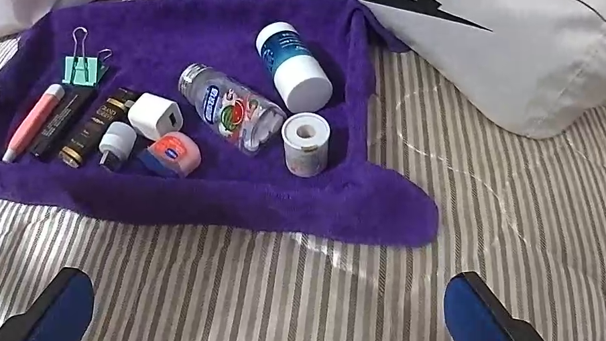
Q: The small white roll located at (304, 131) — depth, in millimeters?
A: Approximately 262mm.
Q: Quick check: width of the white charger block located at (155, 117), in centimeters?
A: About 4.1cm across.
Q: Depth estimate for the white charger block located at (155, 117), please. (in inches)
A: Approximately 11.0in.
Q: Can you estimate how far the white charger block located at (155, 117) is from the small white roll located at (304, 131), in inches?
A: Roughly 4.1in in a straight line.
